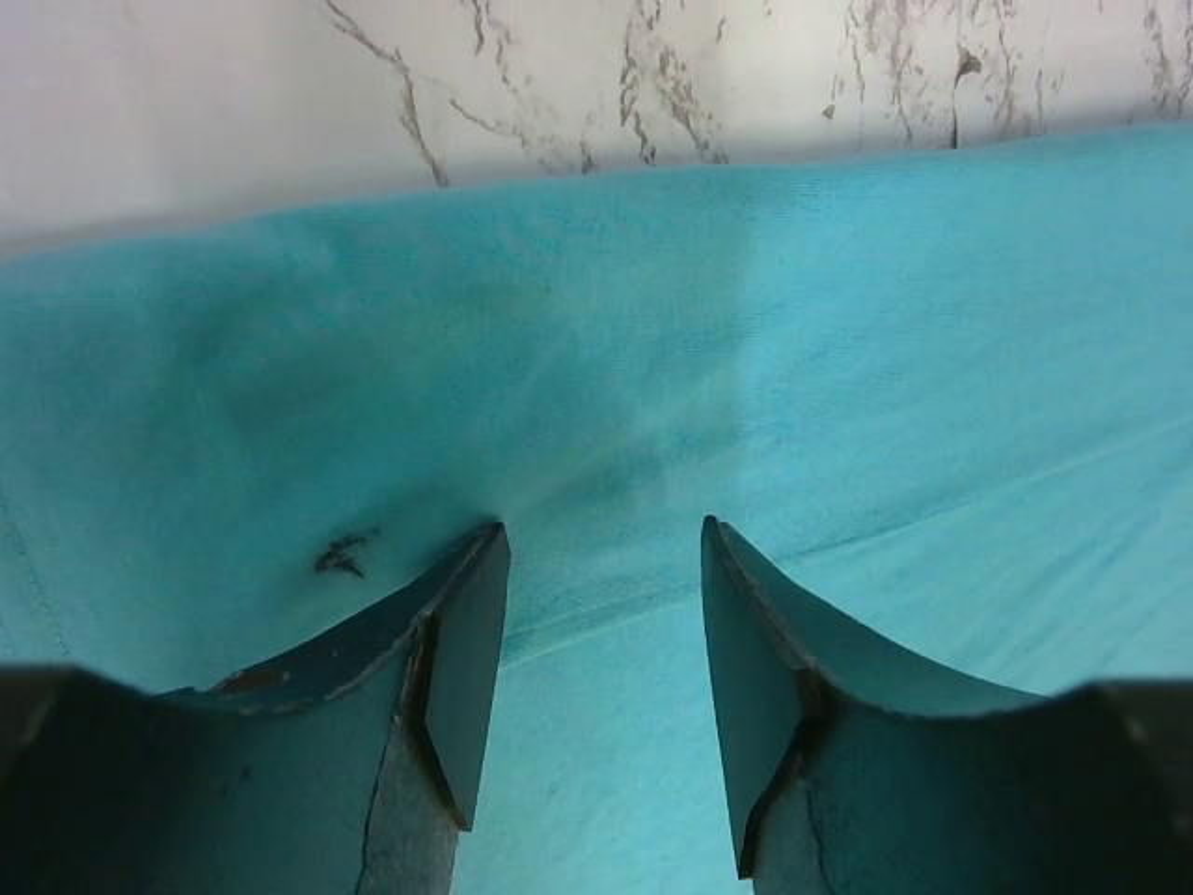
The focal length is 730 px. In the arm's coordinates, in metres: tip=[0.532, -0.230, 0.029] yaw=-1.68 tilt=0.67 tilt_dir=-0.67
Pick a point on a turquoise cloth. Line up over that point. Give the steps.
Turquoise cloth: at (914, 368)
Spot straight below the gripper: (581, 523)
Offset right in the image ≈ 0.088 m
Offset up in the image ≈ 0.026 m
Image right, in the arm's axes = (cos(yaw), sin(yaw)) = (cos(-1.68), sin(-1.68)) = (-0.109, -0.994)
Image up, in the arm's axes = (-sin(yaw), cos(yaw)) = (0.994, -0.109)
Move = offset right × image right + offset up × image up = 0.088 × (-0.109, -0.994) + 0.026 × (0.994, -0.109) = (0.016, -0.090) m
Target = tip + move = (0.532, -0.230) + (0.016, -0.090) = (0.548, -0.320) m
Distance to move = √(0.016² + (-0.090)²) = 0.091 m
Lined up before the move (within 0.02 m)? 0.091 ≥ 0.02, so no
